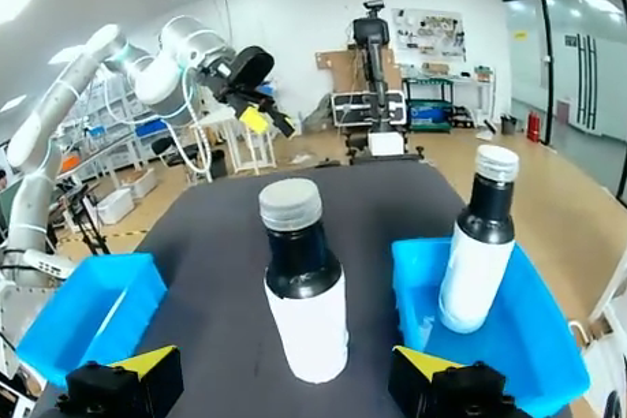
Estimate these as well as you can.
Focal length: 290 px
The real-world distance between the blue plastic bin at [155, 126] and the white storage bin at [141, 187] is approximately 59 in.
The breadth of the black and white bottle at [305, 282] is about 2 in.
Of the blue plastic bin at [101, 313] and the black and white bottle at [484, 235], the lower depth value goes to the black and white bottle.
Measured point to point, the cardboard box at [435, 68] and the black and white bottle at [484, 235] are 178 in apart.
